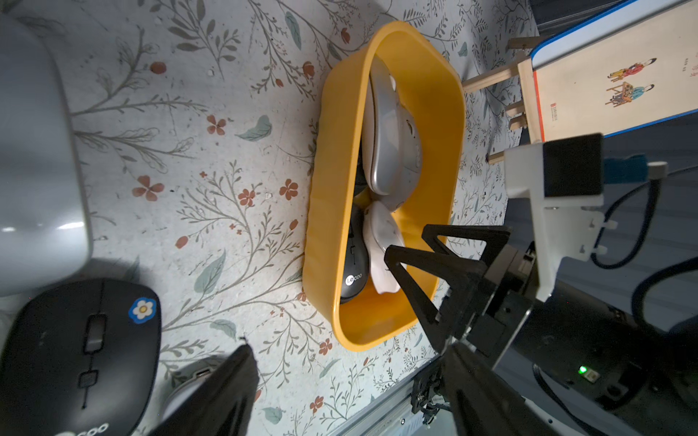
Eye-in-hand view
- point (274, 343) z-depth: 9 in
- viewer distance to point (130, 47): 5 in
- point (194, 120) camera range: 6 in
